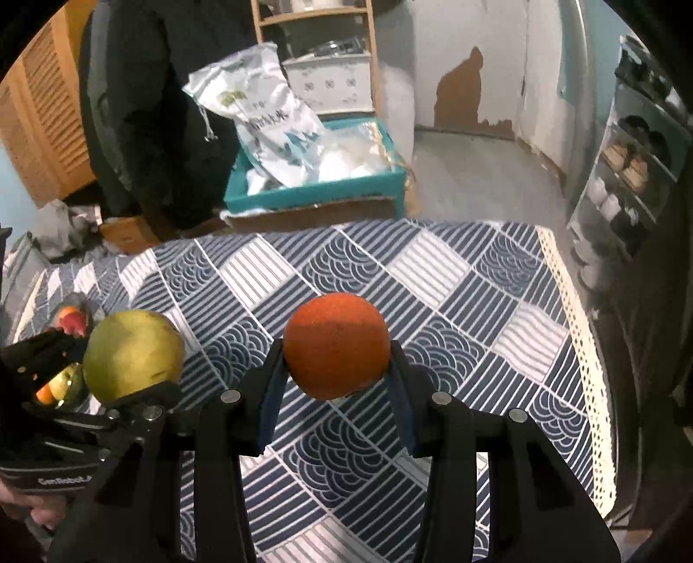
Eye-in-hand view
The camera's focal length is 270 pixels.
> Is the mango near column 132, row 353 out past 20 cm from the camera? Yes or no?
No.
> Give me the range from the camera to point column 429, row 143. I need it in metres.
1.250
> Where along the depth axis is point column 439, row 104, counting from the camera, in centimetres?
120.0
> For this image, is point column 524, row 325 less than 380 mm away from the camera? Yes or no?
Yes.
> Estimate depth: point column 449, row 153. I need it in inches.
46.4
